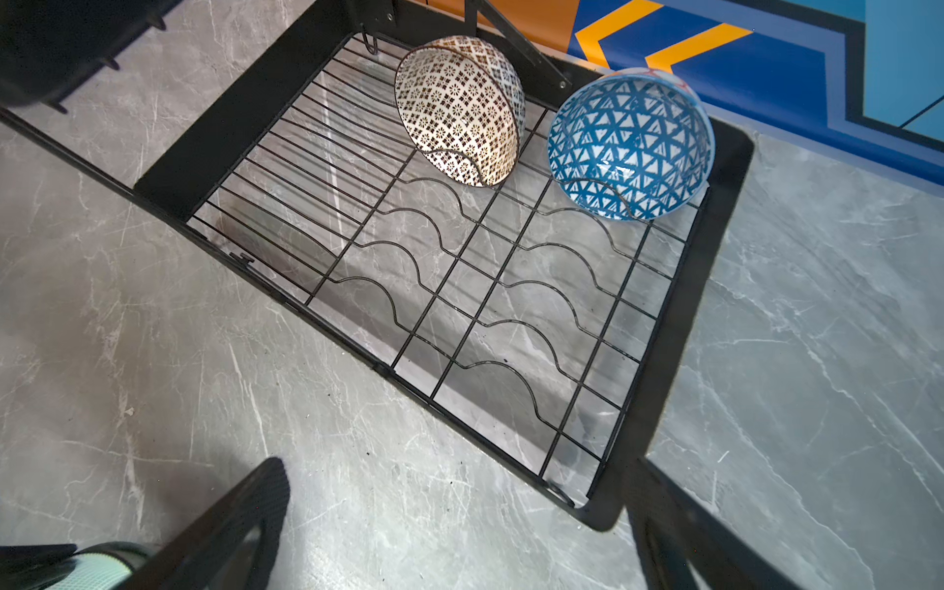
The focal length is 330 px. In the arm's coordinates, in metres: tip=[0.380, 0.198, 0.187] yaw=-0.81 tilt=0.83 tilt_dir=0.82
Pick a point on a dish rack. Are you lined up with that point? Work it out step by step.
Dish rack: pixel (516, 306)
Going straight down, the gripper lands at: (471, 440)
Error right in the picture: about 0.041 m
Error up in the picture: about 0.099 m
Picture right, in the arm's axes = (cos(yaw), sin(yaw)) = (cos(-0.81), sin(-0.81)) = (0.689, -0.724)
Picture up, in the arm's axes = (-sin(yaw), cos(yaw)) = (0.724, 0.689)
Move = error right * picture right + error up * picture up = 0.041 * (0.689, -0.724) + 0.099 * (0.724, 0.689) = (0.100, 0.039) m
Target = tip + move = (0.380, 0.198) + (0.100, 0.039) = (0.480, 0.237) m
Distance to move = sqrt(0.100^2 + 0.039^2) = 0.107 m
Lined up (within 0.02 m)? 0.107 >= 0.02, so no
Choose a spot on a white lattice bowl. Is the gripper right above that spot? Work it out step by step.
White lattice bowl: pixel (457, 84)
Going straight down, the gripper lands at: (471, 440)
Error right in the picture: about -0.006 m
Error up in the picture: about 0.274 m
Picture right, in the arm's axes = (cos(yaw), sin(yaw)) = (cos(-0.81), sin(-0.81)) = (0.689, -0.724)
Picture up, in the arm's axes = (-sin(yaw), cos(yaw)) = (0.724, 0.689)
Move = error right * picture right + error up * picture up = -0.006 * (0.689, -0.724) + 0.274 * (0.724, 0.689) = (0.194, 0.193) m
Target = tip + move = (0.380, 0.198) + (0.194, 0.193) = (0.574, 0.391) m
Distance to move = sqrt(0.194^2 + 0.193^2) = 0.274 m
Lined up (within 0.02 m)? 0.274 >= 0.02, so no
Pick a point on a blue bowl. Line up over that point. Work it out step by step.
Blue bowl: pixel (631, 140)
Going straight down, the gripper lands at: (471, 440)
Error right in the picture: about 0.143 m
Error up in the picture: about 0.224 m
Picture right, in the arm's axes = (cos(yaw), sin(yaw)) = (cos(-0.81), sin(-0.81)) = (0.689, -0.724)
Picture up, in the arm's axes = (-sin(yaw), cos(yaw)) = (0.724, 0.689)
Move = error right * picture right + error up * picture up = 0.143 * (0.689, -0.724) + 0.224 * (0.724, 0.689) = (0.261, 0.051) m
Target = tip + move = (0.380, 0.198) + (0.261, 0.051) = (0.641, 0.249) m
Distance to move = sqrt(0.261^2 + 0.051^2) = 0.266 m
Lined up before moving (within 0.02 m)? 0.266 >= 0.02, so no
